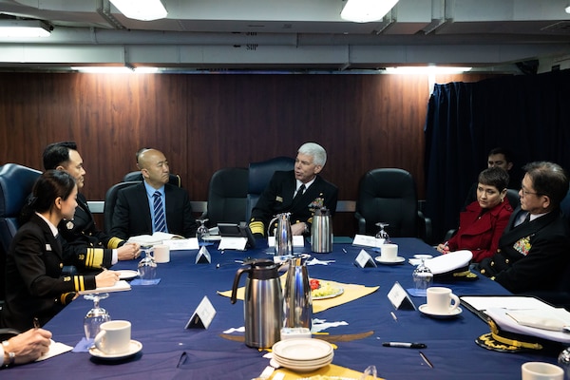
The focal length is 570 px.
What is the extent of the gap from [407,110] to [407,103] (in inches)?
3.2

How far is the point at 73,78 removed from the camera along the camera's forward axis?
595 cm

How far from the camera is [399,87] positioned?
6078 millimetres

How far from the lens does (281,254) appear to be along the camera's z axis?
3.22m

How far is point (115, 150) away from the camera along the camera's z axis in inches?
237

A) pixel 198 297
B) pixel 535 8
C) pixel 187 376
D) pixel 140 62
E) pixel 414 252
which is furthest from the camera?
pixel 140 62

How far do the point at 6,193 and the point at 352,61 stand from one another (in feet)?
11.4

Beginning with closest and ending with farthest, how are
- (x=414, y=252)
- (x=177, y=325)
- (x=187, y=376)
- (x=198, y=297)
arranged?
(x=187, y=376), (x=177, y=325), (x=198, y=297), (x=414, y=252)

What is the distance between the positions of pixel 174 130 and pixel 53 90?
4.31ft

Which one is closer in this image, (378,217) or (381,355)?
(381,355)

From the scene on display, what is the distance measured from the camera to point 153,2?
12.4 feet

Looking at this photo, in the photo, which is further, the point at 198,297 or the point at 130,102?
the point at 130,102

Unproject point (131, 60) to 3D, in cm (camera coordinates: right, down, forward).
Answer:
(-147, -124, 544)

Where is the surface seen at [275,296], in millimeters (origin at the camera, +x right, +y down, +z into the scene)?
(-29, 342, 1815)

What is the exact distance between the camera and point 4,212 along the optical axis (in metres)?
3.06

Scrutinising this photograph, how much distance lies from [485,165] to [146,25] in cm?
350

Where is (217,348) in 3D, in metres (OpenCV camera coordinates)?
(-0.21, 0.50, 1.78)

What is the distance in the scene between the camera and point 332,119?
608 centimetres

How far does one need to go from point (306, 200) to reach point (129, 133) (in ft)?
7.80

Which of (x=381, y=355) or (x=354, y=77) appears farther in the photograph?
(x=354, y=77)

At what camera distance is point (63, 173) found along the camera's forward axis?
288 cm

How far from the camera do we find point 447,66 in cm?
575

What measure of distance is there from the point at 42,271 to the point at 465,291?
190 centimetres
